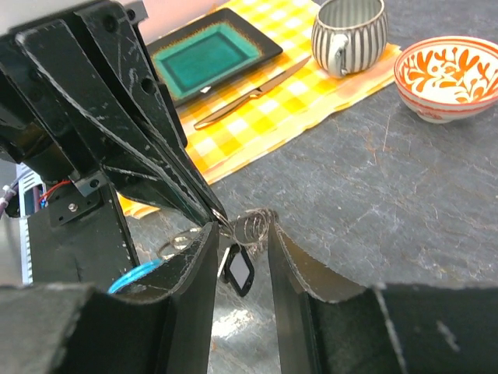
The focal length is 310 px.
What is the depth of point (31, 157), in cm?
38.0
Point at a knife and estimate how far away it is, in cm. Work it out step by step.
Position in the image: (275, 81)
Edges: (195, 128), (305, 64)
Span in the image = √((305 - 195)² + (128 - 64)²) = 127 px
Physical span ≈ 19.5 cm
Distance = focal length × physical span / span in the image = 310 × 19.5 / 127 = 47.6 cm
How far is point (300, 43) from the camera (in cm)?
49.7
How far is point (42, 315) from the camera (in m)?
0.03
